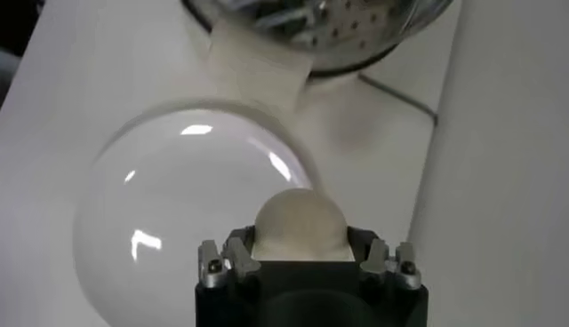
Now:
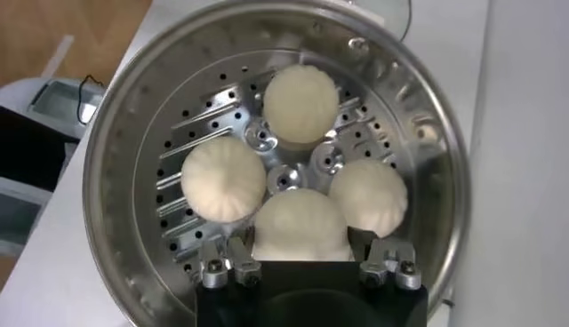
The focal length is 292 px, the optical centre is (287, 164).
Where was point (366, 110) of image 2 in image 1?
out of view
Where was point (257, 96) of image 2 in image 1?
out of view
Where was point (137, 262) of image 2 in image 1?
out of view
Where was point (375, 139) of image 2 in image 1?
out of view
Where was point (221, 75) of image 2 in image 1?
out of view
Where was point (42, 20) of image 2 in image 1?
out of view
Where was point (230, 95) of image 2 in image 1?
out of view
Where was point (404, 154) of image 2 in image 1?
out of view
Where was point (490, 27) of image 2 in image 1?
out of view
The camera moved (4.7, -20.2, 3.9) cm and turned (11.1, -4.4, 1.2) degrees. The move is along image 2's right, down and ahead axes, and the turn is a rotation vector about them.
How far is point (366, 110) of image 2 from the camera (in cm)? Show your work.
In image 1: out of view, so can't triangulate
Estimated depth: about 31.1 cm
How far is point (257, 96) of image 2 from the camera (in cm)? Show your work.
In image 1: out of view, so can't triangulate
Estimated depth: about 30.6 cm
